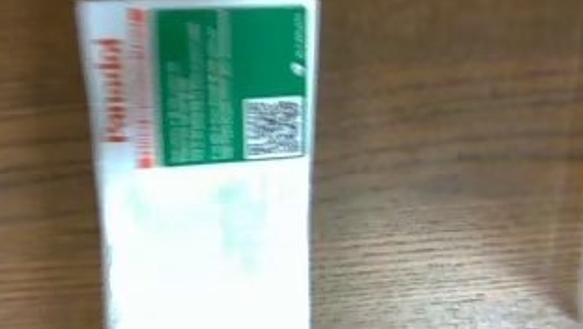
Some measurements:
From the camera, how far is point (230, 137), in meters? That's 0.134 m.
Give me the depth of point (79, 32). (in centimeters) It's roughly 14.7 cm from the lens.
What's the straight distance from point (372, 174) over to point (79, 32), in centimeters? roughly 9.0 cm
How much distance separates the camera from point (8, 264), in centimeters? Roughly 15.7 cm.
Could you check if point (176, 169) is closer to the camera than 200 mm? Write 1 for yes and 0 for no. 1
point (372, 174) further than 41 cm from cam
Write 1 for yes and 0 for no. 0
